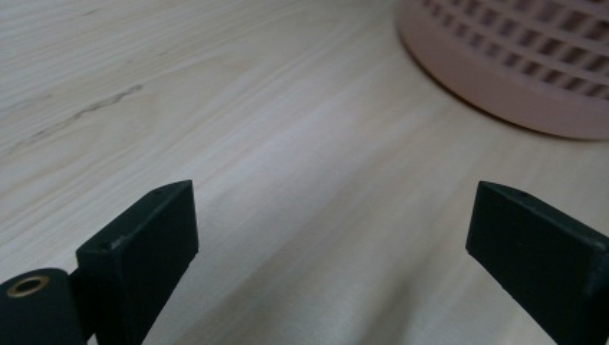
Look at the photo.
**Question:** Can you tell how far the basket at [516, 71] is from the camera in m?
**Answer:** 0.154

**Question:** Which one is less deep in the scene, the point at [313, 25] or the point at [135, 187]?
**Answer:** point at [135, 187]

**Question:** Depth reading at the point at [190, 164] in m?
**Answer:** 0.151

**Question:** which one closer to camera, the point at [318, 325] or the point at [99, 324]?
**Answer:** point at [99, 324]

